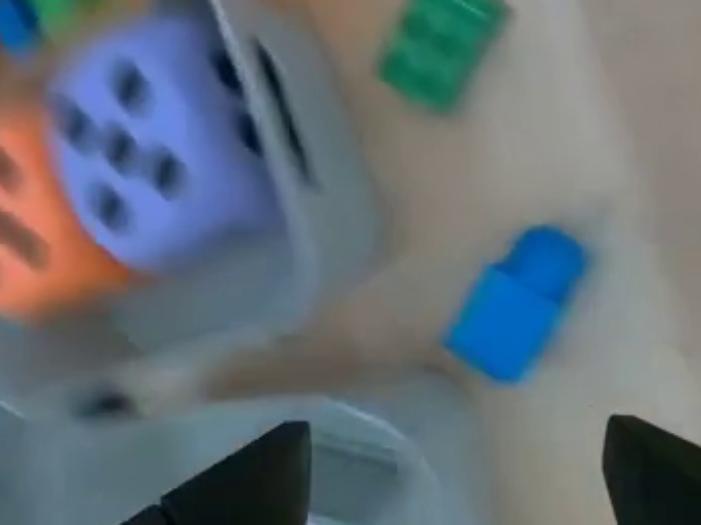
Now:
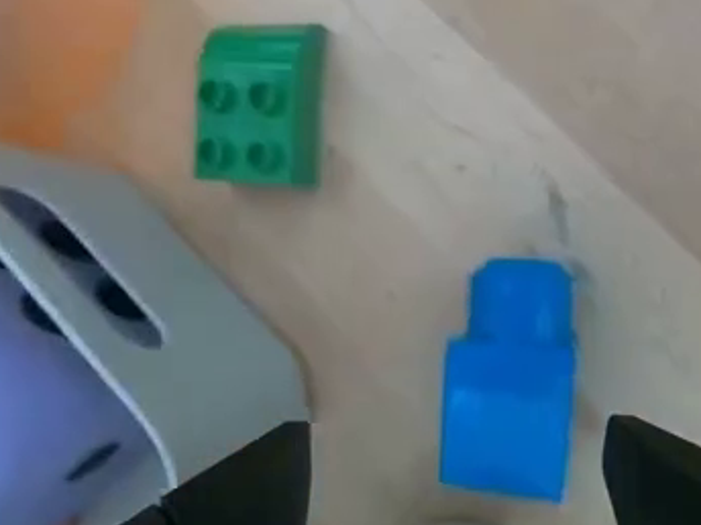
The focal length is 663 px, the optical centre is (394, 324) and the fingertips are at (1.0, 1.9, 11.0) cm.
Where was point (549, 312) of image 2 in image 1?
[559, 277]
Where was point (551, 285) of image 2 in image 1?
[569, 261]
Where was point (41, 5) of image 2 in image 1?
out of view
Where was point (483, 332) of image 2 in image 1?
[515, 272]
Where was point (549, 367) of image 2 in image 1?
[542, 310]
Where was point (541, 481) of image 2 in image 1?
[505, 370]
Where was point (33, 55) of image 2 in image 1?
out of view
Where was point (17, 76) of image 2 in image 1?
out of view
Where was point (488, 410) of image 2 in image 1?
[494, 318]
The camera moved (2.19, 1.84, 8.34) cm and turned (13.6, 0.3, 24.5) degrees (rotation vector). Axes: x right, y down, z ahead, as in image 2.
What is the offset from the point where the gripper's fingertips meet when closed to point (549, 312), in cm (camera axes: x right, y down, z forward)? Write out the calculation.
In image 1: (559, 277)
Lens distortion: small
Without the rotation = (559, 277) rotated by (-13.6, -0.3, -24.5) degrees = (554, 367)
Shift in y = 367 − 312 = 55 px
Pixels from centre = 367 − 324 = 43 px
Depth = (focal length × move down − pixels from centre × move ahead) / shift = (663 × 1.84 − 43 × 8.34) / 55 = (1219.92 − 358.62) / 55 = 861.3 / 55 = 15.7 cm
Right of the camera = (x − centre x) × depth / focal length = (549 − 394) × 15.7 / 663 = 3.7 cm
Down from the camera = (y − centre y) × depth / focal length = (312 − 324) × 15.7 / 663 = -0.3 cm
From the fingertips = (right, down, depth) − fingertips = (3.7, -0.3, 15.7) − (1.0, 1.9, 11.0) = (2.7, -2.2, 4.7) cm
Between the fingers? no
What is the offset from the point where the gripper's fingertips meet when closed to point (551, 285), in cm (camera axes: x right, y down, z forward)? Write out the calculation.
In image 1: (569, 261)
Lens distortion: small
Without the rotation = (569, 261) rotated by (-13.6, -0.3, -24.5) degrees = (556, 348)
Shift in y = 348 − 285 = 63 px
Pixels from centre = 348 − 324 = 24 px
Depth = (focal length × move down − pixels from centre × move ahead) / shift = (663 × 1.84 − 24 × 8.34) / 63 = (1219.92 − 200.16) / 63 = 1019.76 / 63 = 16.2 cm
Right of the camera = (x − centre x) × depth / focal length = (551 − 394) × 16.2 / 663 = 3.8 cm
Down from the camera = (y − centre y) × depth / focal length = (285 − 324) × 16.2 / 663 = -1.0 cm
From the fingertips = (right, down, depth) − fingertips = (3.8, -1.0, 16.2) − (1.0, 1.9, 11.0) = (2.8, -2.9, 5.2) cm
Between the fingers? no
